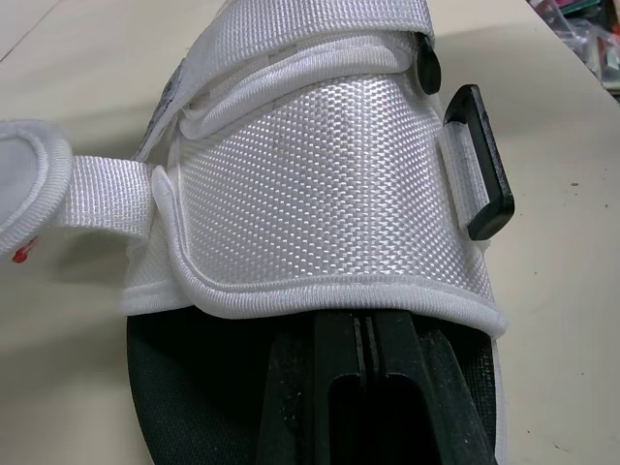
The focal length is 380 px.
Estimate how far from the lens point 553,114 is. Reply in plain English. I'd say 5.9 inches.
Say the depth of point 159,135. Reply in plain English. Its depth is about 4.3 inches.
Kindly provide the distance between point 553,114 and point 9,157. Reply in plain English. Somewhere around 7.0 inches.
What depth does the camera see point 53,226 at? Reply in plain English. Approximately 3.5 inches.
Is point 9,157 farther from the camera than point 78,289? No
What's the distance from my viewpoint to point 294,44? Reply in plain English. About 3.3 inches from the camera.
